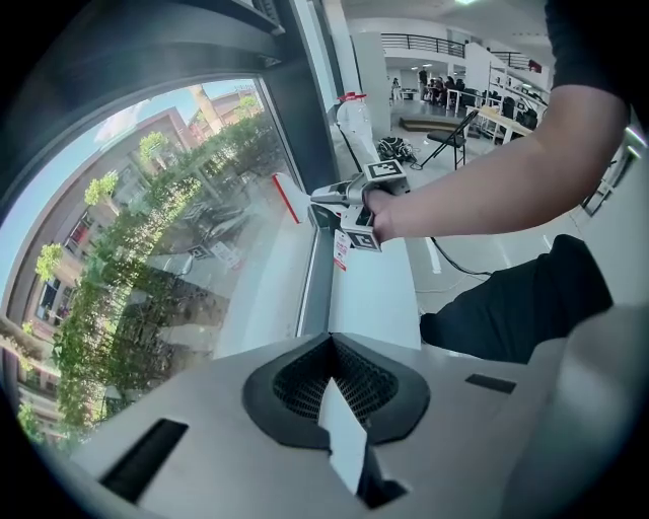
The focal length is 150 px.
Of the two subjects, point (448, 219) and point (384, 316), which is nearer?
point (448, 219)

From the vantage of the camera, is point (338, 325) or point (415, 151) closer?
point (338, 325)

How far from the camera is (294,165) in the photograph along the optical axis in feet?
1.434

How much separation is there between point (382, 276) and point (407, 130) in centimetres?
382.7

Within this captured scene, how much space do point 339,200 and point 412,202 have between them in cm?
13.1

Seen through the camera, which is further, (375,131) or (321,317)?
(375,131)

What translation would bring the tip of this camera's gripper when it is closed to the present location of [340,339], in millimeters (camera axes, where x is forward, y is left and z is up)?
(-15, -1, 0)

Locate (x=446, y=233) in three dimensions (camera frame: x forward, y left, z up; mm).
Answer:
(177, -163, 34)

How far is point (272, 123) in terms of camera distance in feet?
1.066

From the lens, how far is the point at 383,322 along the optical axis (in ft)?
1.476

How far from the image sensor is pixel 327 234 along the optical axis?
25.24 inches

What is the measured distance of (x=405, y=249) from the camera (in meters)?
0.577

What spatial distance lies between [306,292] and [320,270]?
96 mm

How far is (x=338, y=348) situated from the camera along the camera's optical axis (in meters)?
0.094

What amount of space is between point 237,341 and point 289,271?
0.385 metres

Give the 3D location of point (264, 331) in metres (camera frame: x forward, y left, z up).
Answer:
(0.554, 0.253, -0.295)

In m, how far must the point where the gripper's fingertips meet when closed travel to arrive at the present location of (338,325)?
0.403

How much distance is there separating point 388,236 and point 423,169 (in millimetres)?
2007

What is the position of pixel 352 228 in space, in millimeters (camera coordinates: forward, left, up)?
(224, -37, 45)

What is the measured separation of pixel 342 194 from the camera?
0.871 ft

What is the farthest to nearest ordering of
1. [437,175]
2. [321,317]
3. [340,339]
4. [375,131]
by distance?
[375,131] > [437,175] > [321,317] > [340,339]

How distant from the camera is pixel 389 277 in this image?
529mm

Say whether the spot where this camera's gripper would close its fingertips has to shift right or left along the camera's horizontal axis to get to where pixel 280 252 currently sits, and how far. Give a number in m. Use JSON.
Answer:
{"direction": "left", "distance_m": 0.245}

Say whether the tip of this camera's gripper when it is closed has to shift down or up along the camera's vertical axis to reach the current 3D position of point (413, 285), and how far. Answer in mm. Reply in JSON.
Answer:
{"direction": "down", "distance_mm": 41}

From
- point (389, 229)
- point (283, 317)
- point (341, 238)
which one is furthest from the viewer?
point (283, 317)

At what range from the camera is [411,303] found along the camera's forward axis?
18.16 inches

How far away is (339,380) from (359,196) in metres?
0.234
